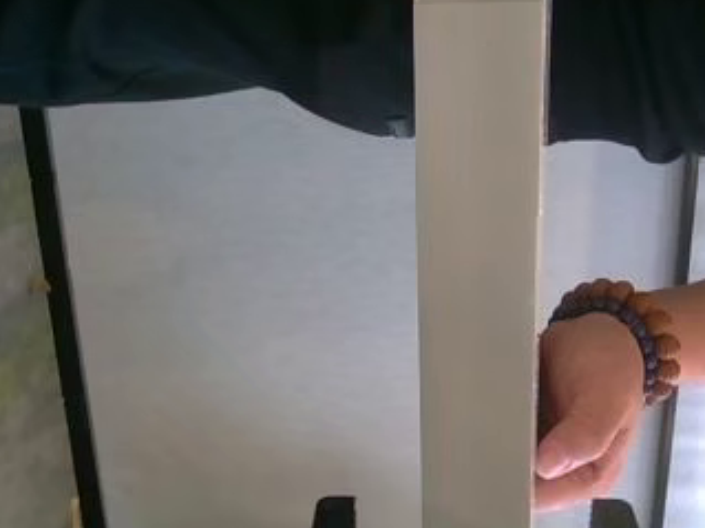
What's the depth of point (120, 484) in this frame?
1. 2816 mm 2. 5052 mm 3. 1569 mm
3
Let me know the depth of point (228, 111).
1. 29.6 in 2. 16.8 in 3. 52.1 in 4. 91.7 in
3
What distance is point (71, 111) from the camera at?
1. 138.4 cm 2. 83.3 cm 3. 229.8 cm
1
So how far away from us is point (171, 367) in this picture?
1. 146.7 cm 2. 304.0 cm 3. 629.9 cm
1
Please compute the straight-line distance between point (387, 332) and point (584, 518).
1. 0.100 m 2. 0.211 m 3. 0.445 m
3
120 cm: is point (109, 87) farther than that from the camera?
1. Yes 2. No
2
